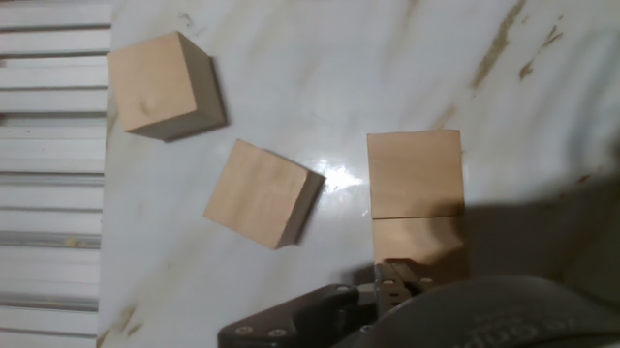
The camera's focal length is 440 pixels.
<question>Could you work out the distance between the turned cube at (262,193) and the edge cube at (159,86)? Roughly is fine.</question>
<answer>4 in.</answer>
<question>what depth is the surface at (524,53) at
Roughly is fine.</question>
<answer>11 in.</answer>
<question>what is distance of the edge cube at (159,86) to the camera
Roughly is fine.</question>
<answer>10 in.</answer>
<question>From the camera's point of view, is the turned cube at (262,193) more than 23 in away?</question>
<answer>No.</answer>
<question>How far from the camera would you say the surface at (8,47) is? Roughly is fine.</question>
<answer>13 in.</answer>
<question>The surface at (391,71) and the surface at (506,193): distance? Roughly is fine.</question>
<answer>4 in.</answer>
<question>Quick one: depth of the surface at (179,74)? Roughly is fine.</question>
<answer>10 in.</answer>
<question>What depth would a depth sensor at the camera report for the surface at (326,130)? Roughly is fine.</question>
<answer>12 in.</answer>
